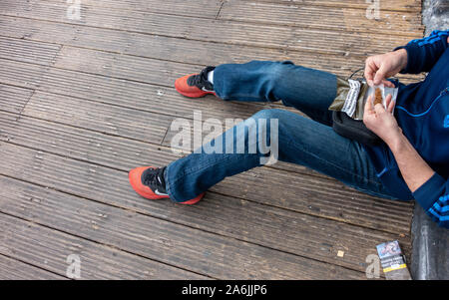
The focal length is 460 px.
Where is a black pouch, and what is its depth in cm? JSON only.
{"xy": [353, 126], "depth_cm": 126.6}
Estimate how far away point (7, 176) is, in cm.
167.8
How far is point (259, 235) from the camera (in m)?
1.460
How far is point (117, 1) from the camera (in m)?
2.197
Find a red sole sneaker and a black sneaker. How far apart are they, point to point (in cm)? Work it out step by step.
Red sole sneaker: at (148, 190), depth ≈ 152.1 cm
Black sneaker: at (196, 84), depth ≈ 172.2 cm
Offset across the image ≈ 40.8 cm
Depth offset = 172.2 - 152.1 = 20.1 cm
Straight-line distance = sqrt(offset across the image^2 + depth offset^2) = sqrt(40.8^2 + 20.1^2) = 45.5 cm
